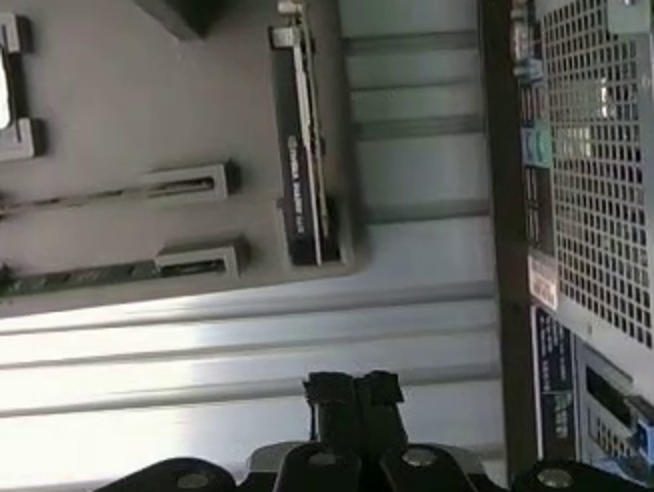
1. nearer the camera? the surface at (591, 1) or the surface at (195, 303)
the surface at (591, 1)
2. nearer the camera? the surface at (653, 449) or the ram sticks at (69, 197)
the surface at (653, 449)
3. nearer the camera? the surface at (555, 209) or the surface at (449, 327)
the surface at (555, 209)
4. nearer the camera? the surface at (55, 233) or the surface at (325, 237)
the surface at (325, 237)
